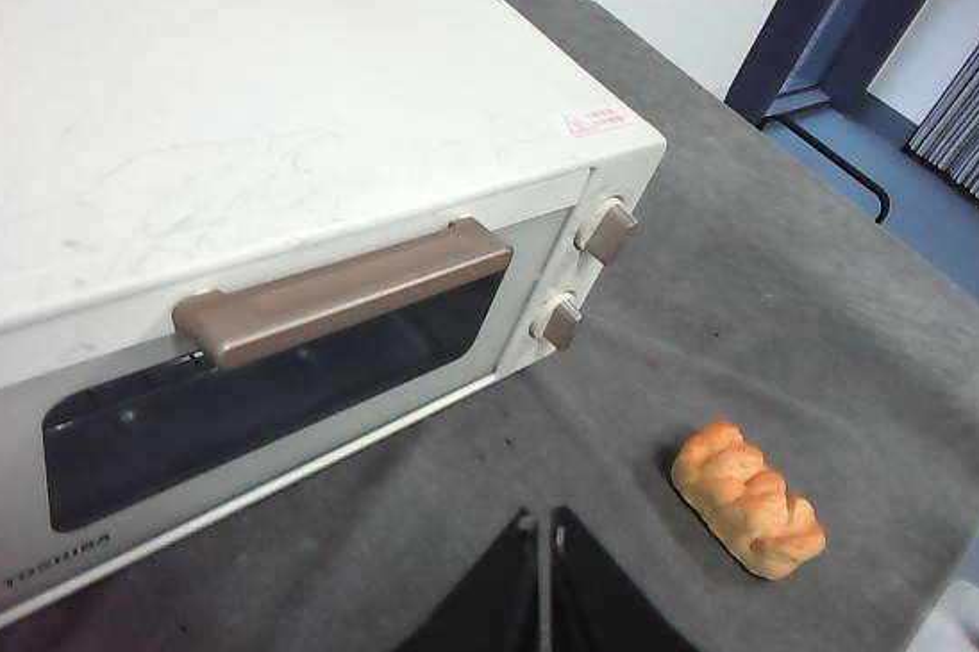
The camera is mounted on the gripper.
If the handle at (240, 327)'s image x-coordinate (increasing rightward) were mistakenly reported using the bread at (769, 526)'s, would the value be too small or too large?
=> too large
Looking from the camera, on which side of the handle at (240, 327) would you find the bread at (769, 526), right or left?
=> right
